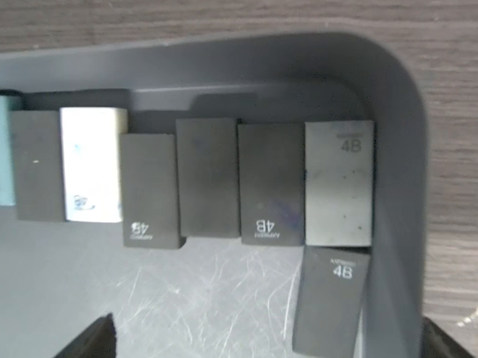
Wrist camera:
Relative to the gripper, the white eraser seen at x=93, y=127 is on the left.
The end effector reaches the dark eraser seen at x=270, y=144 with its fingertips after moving 0.1 cm left, 4.0 cm up and 4.2 cm forward.
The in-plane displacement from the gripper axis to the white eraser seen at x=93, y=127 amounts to 7.1 cm left and 4.3 cm up.
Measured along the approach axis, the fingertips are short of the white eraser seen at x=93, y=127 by 5.1 cm.
